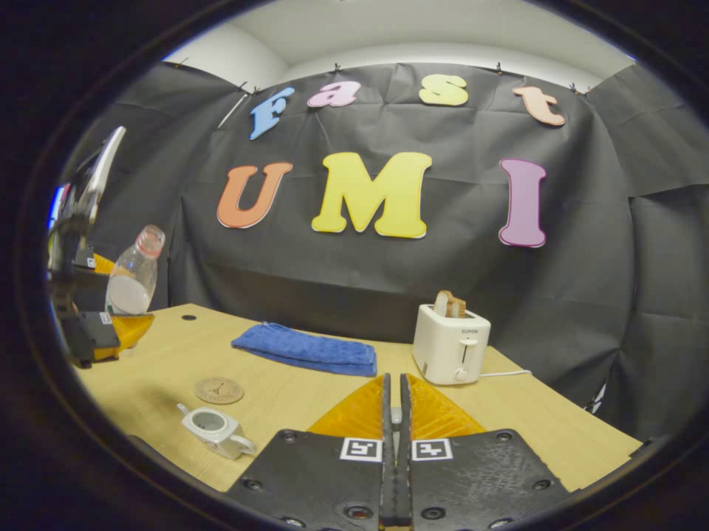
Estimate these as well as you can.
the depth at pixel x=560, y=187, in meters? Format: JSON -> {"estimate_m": 0.436}
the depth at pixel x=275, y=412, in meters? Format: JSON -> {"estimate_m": 0.279}
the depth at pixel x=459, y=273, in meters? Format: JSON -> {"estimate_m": 0.553}
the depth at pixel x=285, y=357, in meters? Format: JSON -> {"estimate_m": 0.473}
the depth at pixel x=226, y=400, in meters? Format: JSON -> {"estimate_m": 0.271}
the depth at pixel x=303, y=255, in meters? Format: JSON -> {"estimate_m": 0.668}
